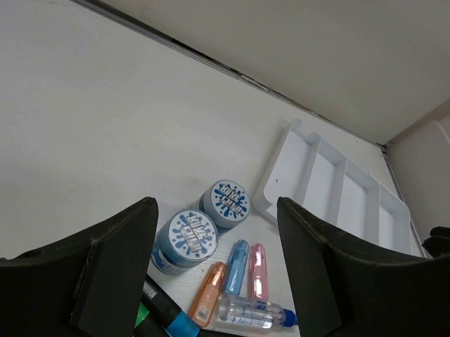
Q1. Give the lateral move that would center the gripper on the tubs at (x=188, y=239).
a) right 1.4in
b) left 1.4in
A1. b

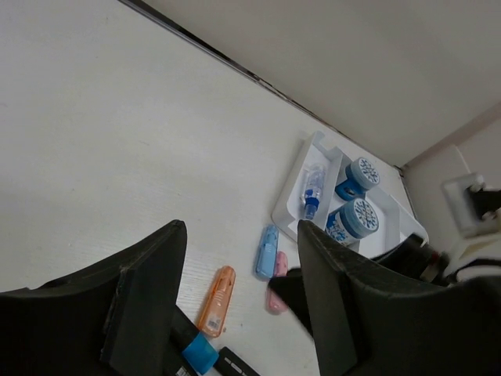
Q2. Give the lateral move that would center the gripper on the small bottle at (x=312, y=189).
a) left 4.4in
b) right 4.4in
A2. b

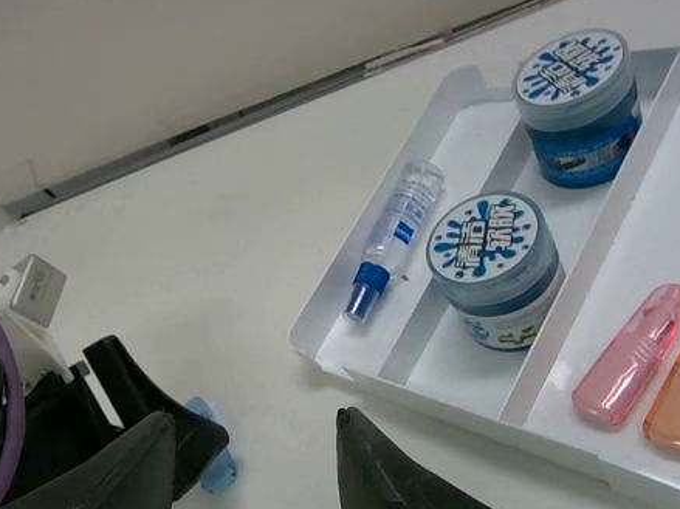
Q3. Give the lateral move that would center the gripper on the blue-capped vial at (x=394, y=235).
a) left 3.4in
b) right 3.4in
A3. b

